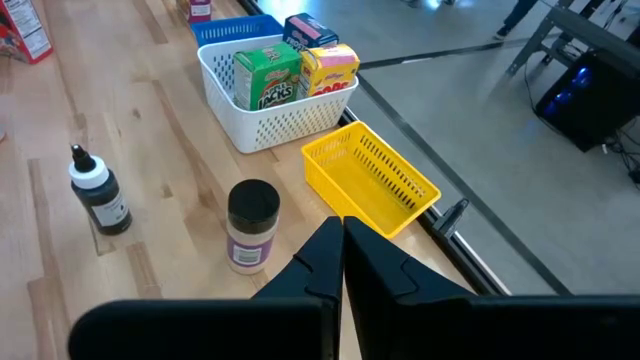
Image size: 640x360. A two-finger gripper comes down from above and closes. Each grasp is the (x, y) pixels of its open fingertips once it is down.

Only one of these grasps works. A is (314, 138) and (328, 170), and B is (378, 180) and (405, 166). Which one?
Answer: B

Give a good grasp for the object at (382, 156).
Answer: [[304, 142], [338, 165]]

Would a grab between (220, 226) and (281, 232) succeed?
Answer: Yes

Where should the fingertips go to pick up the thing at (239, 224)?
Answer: [[216, 216], [287, 222]]

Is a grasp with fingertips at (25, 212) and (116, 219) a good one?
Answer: No

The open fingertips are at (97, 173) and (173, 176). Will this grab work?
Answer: No

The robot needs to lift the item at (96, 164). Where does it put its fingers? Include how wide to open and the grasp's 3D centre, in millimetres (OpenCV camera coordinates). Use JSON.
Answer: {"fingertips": [[57, 191], [122, 167]], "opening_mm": 52, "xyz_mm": [-200, -2, 286]}

